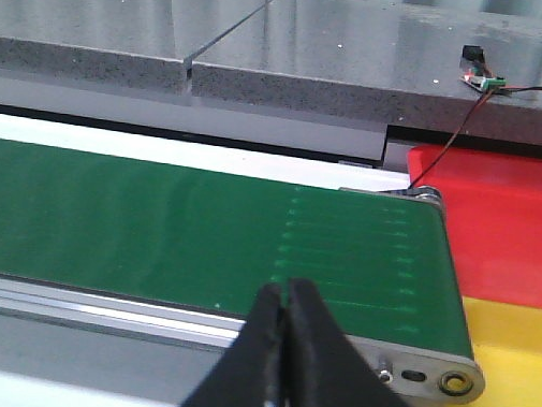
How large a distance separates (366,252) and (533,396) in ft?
0.437

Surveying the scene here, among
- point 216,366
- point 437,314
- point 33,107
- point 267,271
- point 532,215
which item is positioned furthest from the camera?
point 33,107

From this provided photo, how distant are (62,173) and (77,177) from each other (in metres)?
0.014

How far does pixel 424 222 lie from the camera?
0.360 m

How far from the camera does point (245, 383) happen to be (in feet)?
0.250

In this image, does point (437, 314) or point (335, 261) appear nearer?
point (437, 314)

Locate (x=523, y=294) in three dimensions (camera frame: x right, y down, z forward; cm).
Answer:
(19.4, 7.0, 40.9)

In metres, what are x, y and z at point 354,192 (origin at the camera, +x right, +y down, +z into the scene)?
(0.062, -0.008, 0.388)

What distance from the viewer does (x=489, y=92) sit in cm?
53.2

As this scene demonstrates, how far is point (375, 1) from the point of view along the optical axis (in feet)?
3.414

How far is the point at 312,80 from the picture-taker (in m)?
0.544

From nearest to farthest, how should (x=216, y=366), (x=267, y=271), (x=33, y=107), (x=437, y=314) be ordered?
(x=216, y=366) → (x=437, y=314) → (x=267, y=271) → (x=33, y=107)

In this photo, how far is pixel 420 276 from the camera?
30.9cm

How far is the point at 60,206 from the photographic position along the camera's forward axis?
1.133 feet

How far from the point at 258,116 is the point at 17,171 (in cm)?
27.8

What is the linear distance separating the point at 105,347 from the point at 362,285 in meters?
0.165

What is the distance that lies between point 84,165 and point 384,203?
0.222 meters

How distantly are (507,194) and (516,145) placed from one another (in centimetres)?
5.4

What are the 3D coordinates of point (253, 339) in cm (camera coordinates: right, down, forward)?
(-0.3, 2.2, 8.8)

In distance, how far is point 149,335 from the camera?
283mm

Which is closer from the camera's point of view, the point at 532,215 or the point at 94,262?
the point at 94,262

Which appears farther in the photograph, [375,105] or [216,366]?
[375,105]

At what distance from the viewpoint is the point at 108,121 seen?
0.634 metres
